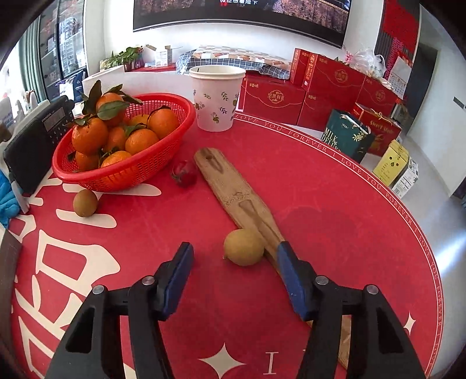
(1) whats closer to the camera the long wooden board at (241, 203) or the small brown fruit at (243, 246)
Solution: small brown fruit
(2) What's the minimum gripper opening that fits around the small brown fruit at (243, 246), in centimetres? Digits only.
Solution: 2.7
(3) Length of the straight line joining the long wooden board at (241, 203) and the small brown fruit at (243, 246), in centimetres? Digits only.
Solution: 4.6
